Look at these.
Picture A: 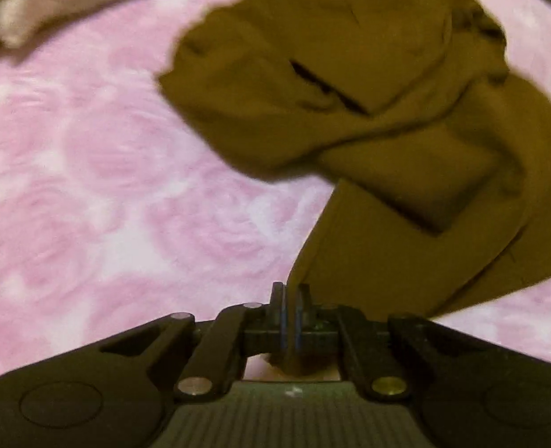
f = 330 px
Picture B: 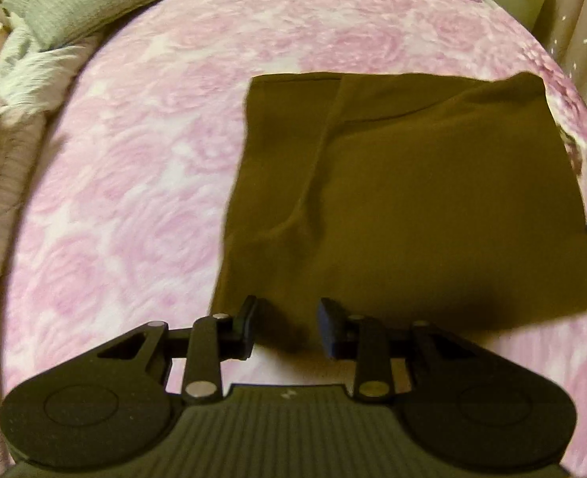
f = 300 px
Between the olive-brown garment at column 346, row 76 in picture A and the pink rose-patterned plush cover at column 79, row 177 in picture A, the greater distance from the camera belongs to the pink rose-patterned plush cover.
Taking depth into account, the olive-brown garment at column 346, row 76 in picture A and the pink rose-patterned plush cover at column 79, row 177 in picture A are 0.230m apart.
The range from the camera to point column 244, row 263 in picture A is 0.223m.
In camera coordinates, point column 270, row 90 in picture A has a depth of 0.223m.
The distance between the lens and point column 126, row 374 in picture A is 0.066m.
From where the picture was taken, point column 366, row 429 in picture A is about 0.052m away.
